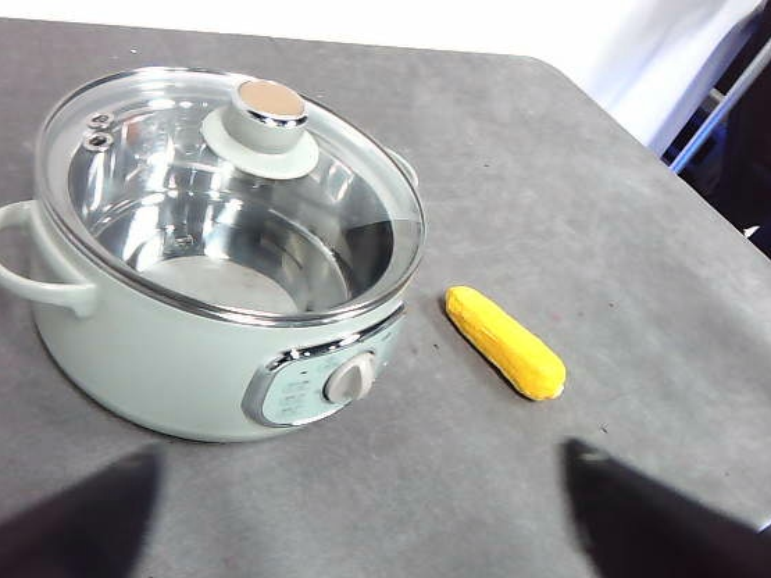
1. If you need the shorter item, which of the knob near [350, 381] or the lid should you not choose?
the lid
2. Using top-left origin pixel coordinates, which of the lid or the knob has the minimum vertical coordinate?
the lid
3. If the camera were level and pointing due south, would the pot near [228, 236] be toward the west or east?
east
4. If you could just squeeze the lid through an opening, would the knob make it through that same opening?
yes
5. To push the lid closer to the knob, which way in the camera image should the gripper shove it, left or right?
right
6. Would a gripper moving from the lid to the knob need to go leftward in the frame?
no
